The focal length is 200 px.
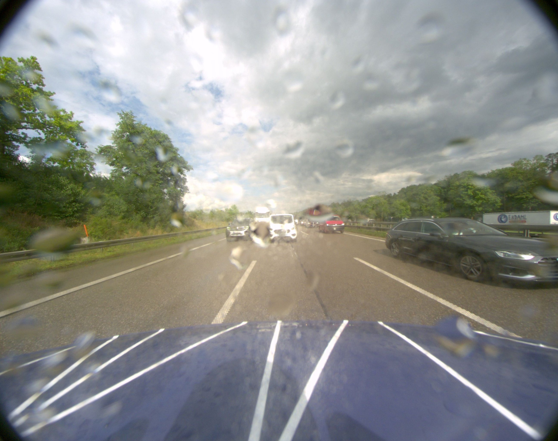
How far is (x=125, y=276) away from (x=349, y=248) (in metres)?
9.78

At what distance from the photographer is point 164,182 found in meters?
22.7

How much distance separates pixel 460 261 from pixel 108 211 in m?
20.6

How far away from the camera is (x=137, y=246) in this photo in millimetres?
13581

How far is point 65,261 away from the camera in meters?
8.16

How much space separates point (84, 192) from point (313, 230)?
2231 centimetres

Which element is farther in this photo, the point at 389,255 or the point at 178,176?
the point at 178,176

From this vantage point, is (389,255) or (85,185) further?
(85,185)

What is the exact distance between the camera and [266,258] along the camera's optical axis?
848 cm

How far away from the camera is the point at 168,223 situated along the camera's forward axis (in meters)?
20.5

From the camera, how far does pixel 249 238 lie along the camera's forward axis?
14.8 meters

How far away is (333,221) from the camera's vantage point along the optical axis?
2037cm

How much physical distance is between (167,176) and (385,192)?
76.0 metres

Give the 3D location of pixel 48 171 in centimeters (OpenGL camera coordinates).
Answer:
(-1574, 348, -1329)

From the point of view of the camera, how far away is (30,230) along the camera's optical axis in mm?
9203

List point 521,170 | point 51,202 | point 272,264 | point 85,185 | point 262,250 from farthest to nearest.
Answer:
point 521,170, point 85,185, point 51,202, point 262,250, point 272,264

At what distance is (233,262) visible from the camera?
7908 mm

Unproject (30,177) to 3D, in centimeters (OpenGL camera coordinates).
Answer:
(-1478, 264, -1162)

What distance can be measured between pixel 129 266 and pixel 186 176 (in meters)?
17.6

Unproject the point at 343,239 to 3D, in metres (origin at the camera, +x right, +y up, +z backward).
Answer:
(4.87, -1.32, -15.15)

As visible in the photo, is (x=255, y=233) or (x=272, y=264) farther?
(x=255, y=233)

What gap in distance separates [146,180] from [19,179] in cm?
887

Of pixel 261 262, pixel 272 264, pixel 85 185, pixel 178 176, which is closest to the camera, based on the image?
pixel 272 264
